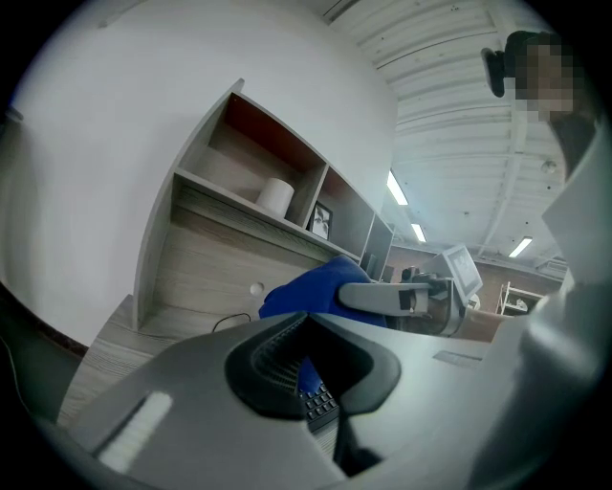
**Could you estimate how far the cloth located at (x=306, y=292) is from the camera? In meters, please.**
0.146 m

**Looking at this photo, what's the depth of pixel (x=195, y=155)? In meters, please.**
0.256 m

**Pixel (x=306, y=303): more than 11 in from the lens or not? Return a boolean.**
false

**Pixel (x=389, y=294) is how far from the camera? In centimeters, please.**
12.8 cm

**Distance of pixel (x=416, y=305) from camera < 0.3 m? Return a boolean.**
true

